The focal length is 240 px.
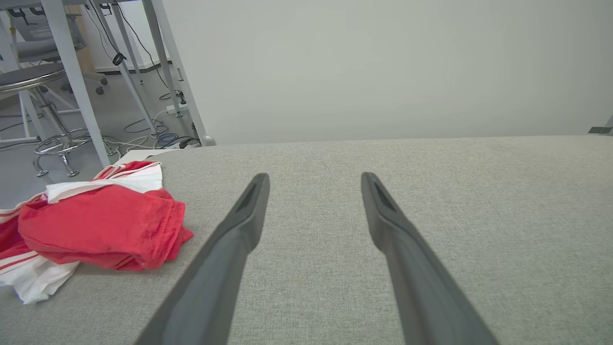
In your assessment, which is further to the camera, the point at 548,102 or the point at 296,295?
the point at 548,102

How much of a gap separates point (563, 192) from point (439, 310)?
16.15 inches

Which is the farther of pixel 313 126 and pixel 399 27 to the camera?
pixel 313 126

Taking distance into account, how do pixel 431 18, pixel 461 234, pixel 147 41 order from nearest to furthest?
pixel 461 234, pixel 431 18, pixel 147 41

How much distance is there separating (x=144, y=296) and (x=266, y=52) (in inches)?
21.99

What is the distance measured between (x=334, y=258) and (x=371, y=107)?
1.643ft

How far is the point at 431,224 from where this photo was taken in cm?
27.4

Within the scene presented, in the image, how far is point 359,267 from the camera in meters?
0.238

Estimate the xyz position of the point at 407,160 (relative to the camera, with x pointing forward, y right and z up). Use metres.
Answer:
(0.387, 0.171, 0.008)

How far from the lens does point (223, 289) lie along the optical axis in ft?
0.207

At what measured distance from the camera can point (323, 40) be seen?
0.561 metres

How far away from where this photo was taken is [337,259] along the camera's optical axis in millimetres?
247

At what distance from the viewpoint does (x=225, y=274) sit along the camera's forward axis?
0.065 m

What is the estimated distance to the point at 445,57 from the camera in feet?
1.805

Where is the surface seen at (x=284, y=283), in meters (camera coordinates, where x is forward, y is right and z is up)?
(0.232, -0.021, -0.119)

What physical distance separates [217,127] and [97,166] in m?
0.800

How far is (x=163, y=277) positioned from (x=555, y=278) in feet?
1.307

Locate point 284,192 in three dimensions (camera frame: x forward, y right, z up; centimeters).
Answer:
(33.5, -2.9, -4.0)

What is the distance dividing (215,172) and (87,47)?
10.542 feet

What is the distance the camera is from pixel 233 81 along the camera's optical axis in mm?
647

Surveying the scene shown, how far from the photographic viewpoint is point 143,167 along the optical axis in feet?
1.301

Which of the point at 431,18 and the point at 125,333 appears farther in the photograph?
the point at 431,18

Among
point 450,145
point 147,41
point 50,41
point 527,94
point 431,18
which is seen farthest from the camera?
point 147,41
